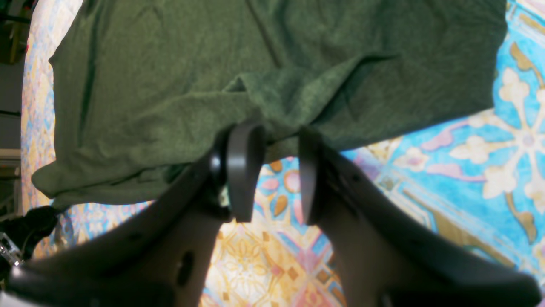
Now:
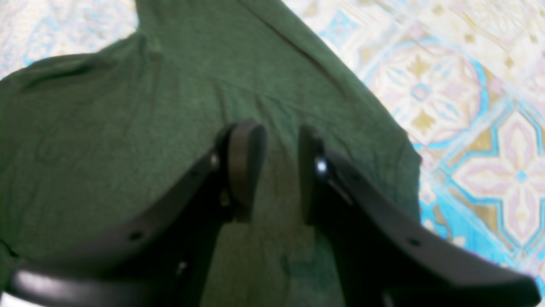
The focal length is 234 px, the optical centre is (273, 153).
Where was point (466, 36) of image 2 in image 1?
out of view
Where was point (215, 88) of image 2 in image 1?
[208, 29]
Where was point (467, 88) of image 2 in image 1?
out of view
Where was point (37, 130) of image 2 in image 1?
[95, 133]
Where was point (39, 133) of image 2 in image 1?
[96, 135]
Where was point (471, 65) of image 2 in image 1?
out of view
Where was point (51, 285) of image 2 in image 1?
on the gripper
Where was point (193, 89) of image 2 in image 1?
[191, 42]
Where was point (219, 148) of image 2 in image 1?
on the gripper
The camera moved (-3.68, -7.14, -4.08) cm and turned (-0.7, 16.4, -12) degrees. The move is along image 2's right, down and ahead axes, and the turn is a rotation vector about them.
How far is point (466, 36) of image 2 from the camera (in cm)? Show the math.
In image 1: out of view, so can't triangulate
Depth ~ 18.1 cm
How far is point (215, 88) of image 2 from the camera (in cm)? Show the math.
In image 1: (208, 29)
Lens distortion: small
Corrected for the turn = (208, 29) rotated by (0.7, -16.4, 12) degrees = (160, -9)
Disparity in y = -9 - 88 = -97 px
Pixels from centre = -9 - 153 = -162 px
Depth = (focal length * move down - pixels from centre * move ahead) / disparity = (234 * (-7.14) - (-162) * (-4.08)) / (-97) = (-1670.76 - 660.96) / (-97) = -2331.72 / (-97) = 24.0 cm
